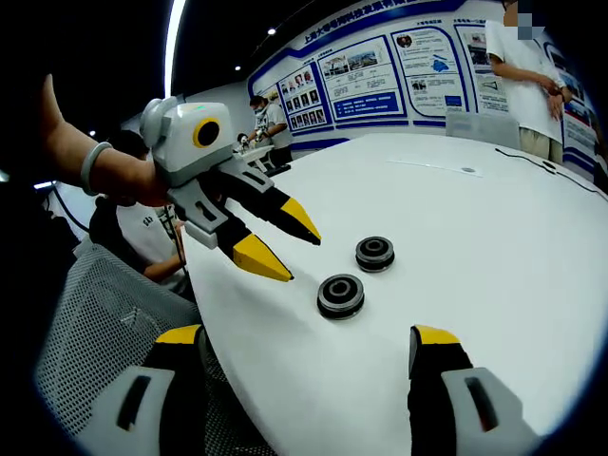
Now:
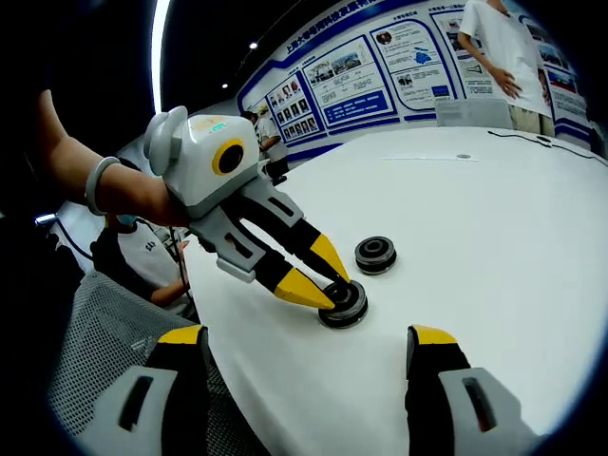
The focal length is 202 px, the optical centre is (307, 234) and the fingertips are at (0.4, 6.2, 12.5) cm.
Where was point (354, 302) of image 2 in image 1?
[352, 296]
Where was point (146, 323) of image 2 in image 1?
[143, 299]
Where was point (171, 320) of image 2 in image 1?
[166, 298]
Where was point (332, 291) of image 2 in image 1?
[332, 283]
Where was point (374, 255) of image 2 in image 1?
[374, 254]
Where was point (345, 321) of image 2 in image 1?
[342, 313]
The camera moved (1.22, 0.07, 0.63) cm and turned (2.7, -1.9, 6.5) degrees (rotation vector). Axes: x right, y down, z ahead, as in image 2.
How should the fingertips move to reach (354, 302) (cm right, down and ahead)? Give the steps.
In image 1: (352, 296)
Lens distortion: small
Corrected for the turn = (352, 296) rotated by (-2.7, 1.9, -6.5) degrees = (367, 301)
Shift in x = 367 − 354 = 13 px
Pixels from centre = 367 − 307 = 60 px
Depth = (focal length × move right − pixels from centre × move ahead) / shift = (202 × 1.22 − 60 × 0.63) / 13 = (246.44 − 37.8) / 13 = 208.64 / 13 = 16.0 cm
Right of the camera ≈ 3.9 cm
Down from the camera ≈ 5.7 cm
From the fingertips = (right, down, depth) − fingertips = (3.9, 5.7, 16.0) − (0.4, 6.2, 12.5) = (3.5, -0.5, 3.5) cm
Would closing now pinch that exact spot? no
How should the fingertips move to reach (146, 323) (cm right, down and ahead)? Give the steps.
In image 1: (143, 299)
Lens distortion: too large to triangulate
Depth ≈ 15.6 cm
Right of the camera ≈ -18.2 cm
Down from the camera ≈ 10.0 cm
From the fingertips = (right, down, depth) − fingertips = (-18.2, 10.0, 15.6) − (0.4, 6.2, 12.5) = (-18.6, 3.8, 3.1) cm
Would closing now pinch that exact spot? no
